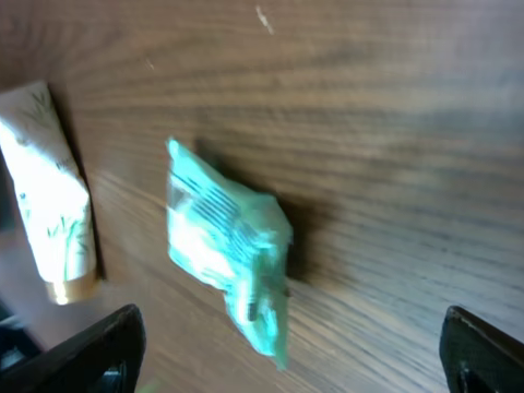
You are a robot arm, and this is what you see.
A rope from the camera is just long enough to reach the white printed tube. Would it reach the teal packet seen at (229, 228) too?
yes
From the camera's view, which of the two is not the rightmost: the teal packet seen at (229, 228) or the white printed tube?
the white printed tube
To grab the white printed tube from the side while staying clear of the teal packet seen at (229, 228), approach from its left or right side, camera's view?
left
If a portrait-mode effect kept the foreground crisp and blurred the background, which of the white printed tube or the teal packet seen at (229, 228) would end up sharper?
the teal packet
